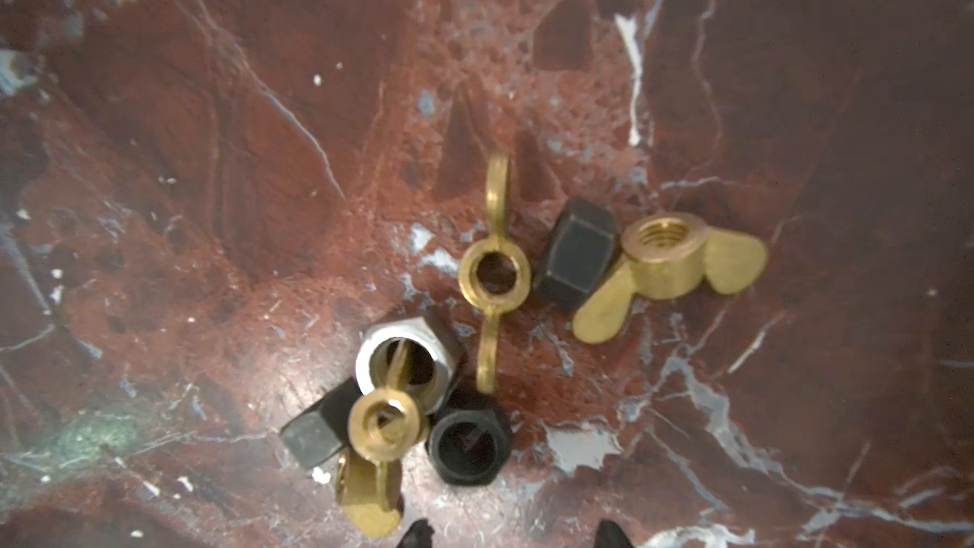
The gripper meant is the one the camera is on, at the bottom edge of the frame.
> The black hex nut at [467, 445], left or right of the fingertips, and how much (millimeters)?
Left: 13 millimeters
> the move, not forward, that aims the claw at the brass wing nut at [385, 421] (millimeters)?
Left: 30 millimeters, up: 31 millimeters
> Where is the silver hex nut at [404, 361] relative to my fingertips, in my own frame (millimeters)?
Left: 27 millimeters, up: 41 millimeters, forward: 13 millimeters
